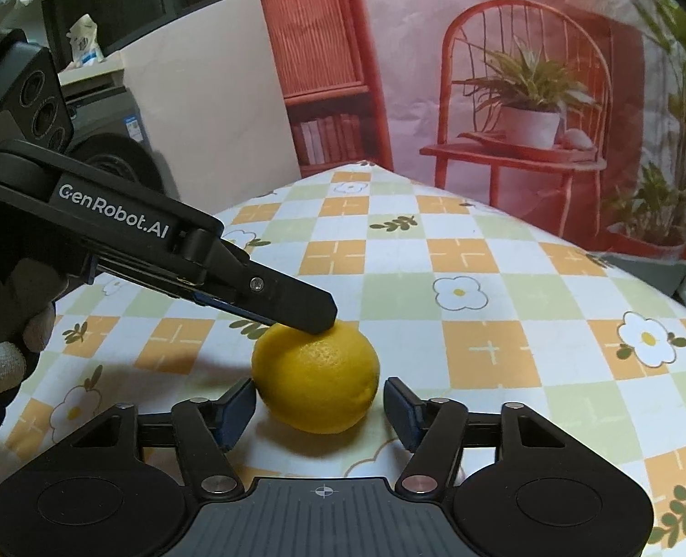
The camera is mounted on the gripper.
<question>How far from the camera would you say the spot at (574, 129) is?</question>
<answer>567 millimetres</answer>
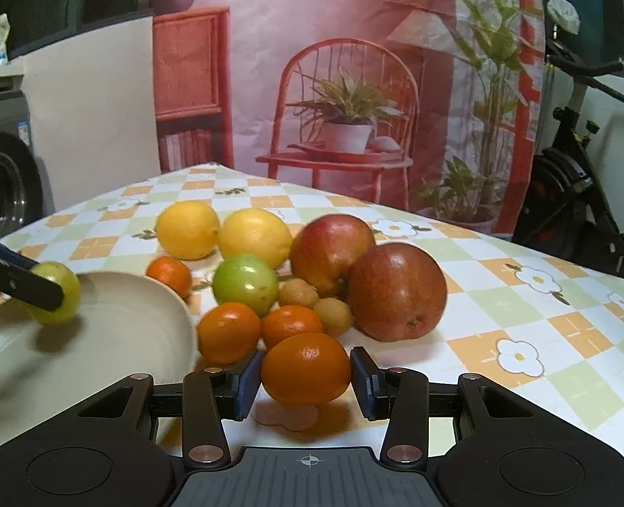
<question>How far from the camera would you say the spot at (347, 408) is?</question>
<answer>166 millimetres</answer>
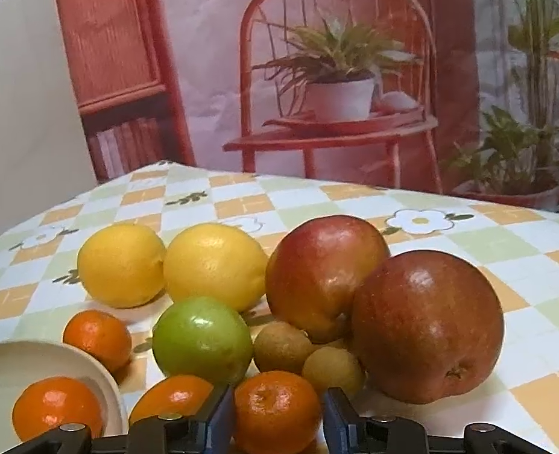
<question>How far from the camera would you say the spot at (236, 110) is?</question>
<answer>872 millimetres</answer>
